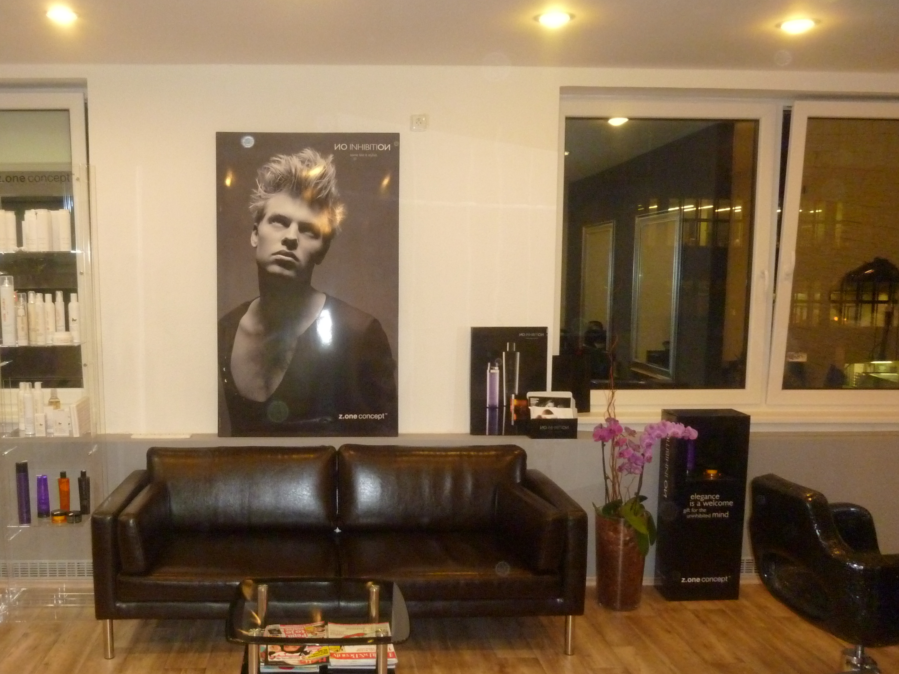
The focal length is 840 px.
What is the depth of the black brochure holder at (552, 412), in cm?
431.0
